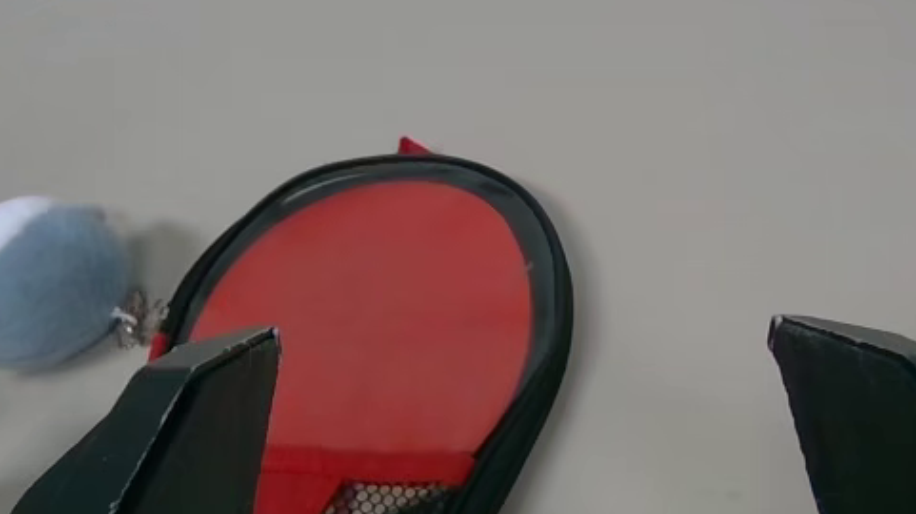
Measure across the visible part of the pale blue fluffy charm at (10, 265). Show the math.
Real span ≈ 7.0 cm
Endpoints: (7, 202), (16, 369)
Apparent span = √((16 - 7)² + (369 - 202)²) = 167 px
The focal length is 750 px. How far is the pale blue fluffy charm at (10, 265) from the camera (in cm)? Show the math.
Distance = focal length × real span / apparent span = 750 × 7.0 / 167 = 31.4 cm
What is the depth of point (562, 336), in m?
0.263
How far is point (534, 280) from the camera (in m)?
0.282
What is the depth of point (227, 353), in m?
0.087
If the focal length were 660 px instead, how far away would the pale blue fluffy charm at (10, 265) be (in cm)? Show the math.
Distance = focal length × real span / apparent span = 660 × 7.0 / 167 = 27.7 cm
